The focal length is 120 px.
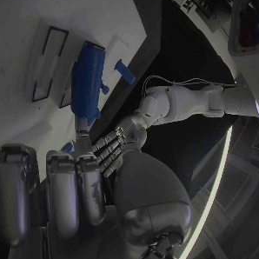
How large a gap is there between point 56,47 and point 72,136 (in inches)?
9.03

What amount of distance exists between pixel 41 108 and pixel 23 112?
26mm

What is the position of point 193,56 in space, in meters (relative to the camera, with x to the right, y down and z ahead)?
(0.652, -0.571, 1.023)

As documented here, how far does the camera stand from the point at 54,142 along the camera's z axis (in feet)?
0.645

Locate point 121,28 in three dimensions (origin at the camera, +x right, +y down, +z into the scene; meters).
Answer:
(-0.007, -0.122, 0.156)

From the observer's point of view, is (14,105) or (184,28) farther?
(184,28)

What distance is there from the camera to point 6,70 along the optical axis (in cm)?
4.9

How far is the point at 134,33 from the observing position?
20.5 centimetres

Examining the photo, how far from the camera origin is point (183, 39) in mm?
1007

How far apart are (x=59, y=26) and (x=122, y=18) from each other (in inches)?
4.37

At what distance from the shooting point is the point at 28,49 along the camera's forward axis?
59 millimetres

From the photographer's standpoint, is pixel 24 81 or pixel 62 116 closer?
pixel 24 81

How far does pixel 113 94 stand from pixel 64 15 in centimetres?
30.6

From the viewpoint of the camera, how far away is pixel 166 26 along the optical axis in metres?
1.011

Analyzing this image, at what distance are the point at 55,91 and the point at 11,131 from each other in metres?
0.062

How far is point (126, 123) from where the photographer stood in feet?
1.075

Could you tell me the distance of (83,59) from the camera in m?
0.096

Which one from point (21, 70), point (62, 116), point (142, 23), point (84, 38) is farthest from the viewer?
point (142, 23)

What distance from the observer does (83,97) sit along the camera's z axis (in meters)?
0.112

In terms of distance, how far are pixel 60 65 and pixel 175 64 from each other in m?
1.214

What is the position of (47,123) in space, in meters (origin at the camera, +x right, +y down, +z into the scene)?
(-0.115, -0.008, 0.138)

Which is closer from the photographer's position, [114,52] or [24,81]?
[24,81]

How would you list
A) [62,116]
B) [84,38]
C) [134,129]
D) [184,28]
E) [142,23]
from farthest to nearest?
[184,28] → [134,129] → [142,23] → [62,116] → [84,38]
